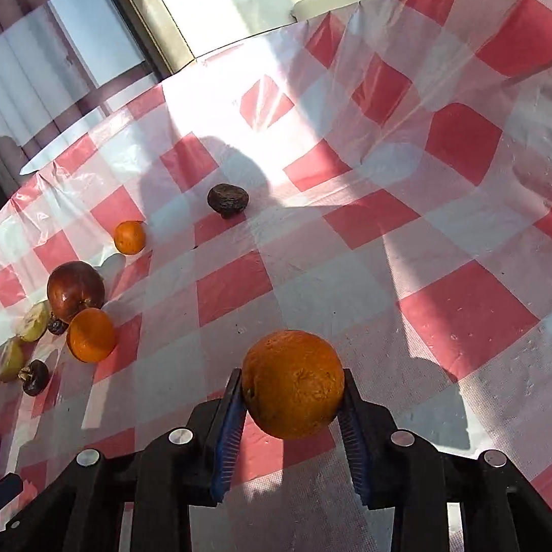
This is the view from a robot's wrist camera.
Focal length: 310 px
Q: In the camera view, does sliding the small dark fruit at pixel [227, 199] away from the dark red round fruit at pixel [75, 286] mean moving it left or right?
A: right
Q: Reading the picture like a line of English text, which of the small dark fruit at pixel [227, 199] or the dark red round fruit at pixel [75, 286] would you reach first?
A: the dark red round fruit
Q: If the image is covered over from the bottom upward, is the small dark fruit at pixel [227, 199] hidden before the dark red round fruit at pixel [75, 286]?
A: no
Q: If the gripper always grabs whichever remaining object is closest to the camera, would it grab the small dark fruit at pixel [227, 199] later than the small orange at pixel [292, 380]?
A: yes
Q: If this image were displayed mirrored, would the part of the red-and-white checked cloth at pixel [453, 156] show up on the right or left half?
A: left
